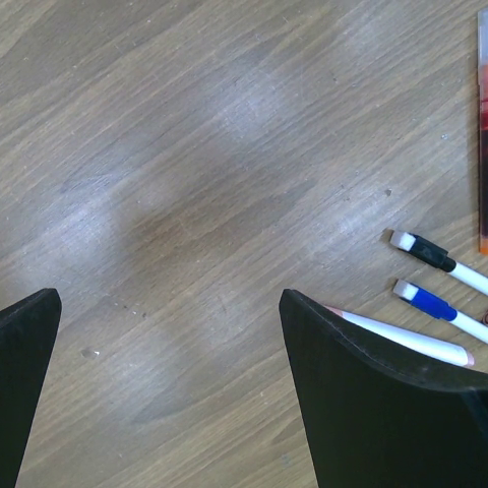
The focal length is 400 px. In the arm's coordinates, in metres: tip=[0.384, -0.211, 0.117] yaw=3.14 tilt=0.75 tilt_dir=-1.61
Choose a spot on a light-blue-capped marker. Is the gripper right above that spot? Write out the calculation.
Light-blue-capped marker: at (412, 294)
Where the gripper would land: (170, 260)
Offset right in the picture ≈ 0.146 m
Offset up in the picture ≈ -0.021 m
Picture right, in the arm's axes = (cos(yaw), sin(yaw)) = (cos(3.14), sin(3.14)) = (-1.000, 0.002)
Picture up, in the arm's axes = (-sin(yaw), cos(yaw)) = (-0.002, -1.000)
Move = offset right × picture right + offset up × picture up = 0.146 × (-1.000, 0.002) + (-0.021) × (-0.002, -1.000) = (-0.146, 0.021) m
Target = tip + move = (0.384, -0.211) + (-0.146, 0.021) = (0.238, -0.190) m
Distance to move = √((-0.146)² + 0.021²) = 0.148 m
Lined up (within 0.02 m)? 0.148 ≥ 0.02, so no
